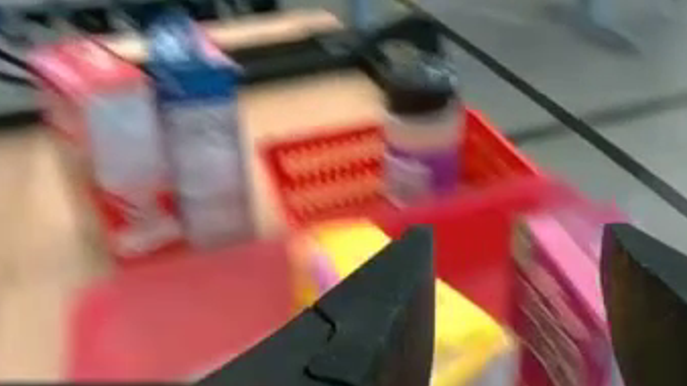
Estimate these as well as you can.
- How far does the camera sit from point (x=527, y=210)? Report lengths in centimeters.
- 36.1 centimeters.
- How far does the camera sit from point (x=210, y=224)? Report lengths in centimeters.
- 43.1 centimeters.
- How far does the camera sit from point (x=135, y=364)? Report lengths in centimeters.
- 33.2 centimeters.
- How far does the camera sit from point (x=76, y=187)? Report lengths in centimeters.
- 42.4 centimeters.
